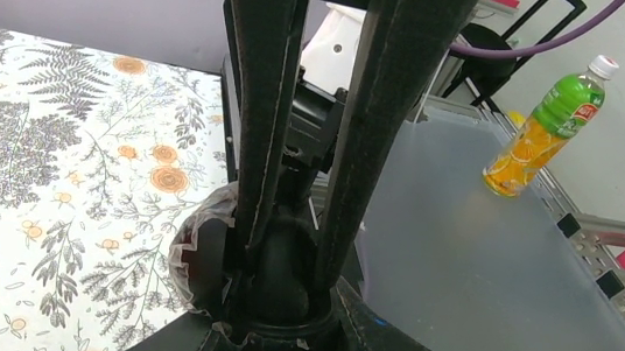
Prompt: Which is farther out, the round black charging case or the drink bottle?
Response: drink bottle

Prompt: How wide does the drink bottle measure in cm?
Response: 6.2

